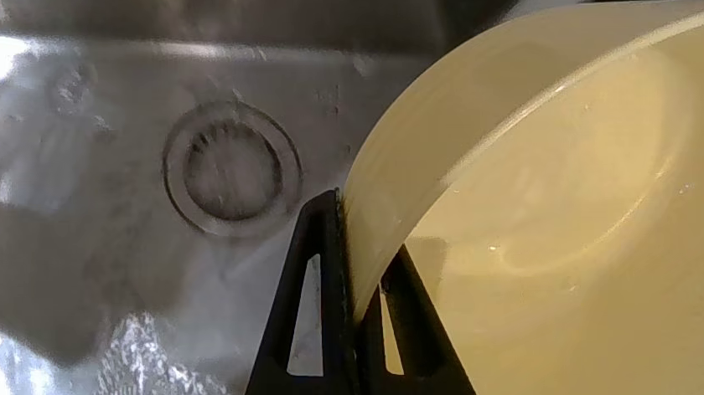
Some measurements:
What's the range from the camera to the point at (644, 205)? No need to be exact.
=> ~17 cm
In terms of depth, which comes first from the camera: the drain @ (230, 170) or the point at (462, 260)?
=> the point at (462, 260)
farther from camera: the point at (477, 310) than the point at (360, 4)? Return a boolean.
=> false
Could you work out the distance between the point at (477, 310) and the drain @ (230, 170)? No need to be exact.
=> ~31 cm
Tell me the distance from the viewpoint to the point at (126, 12). No need to be exact.
=> ~39 cm
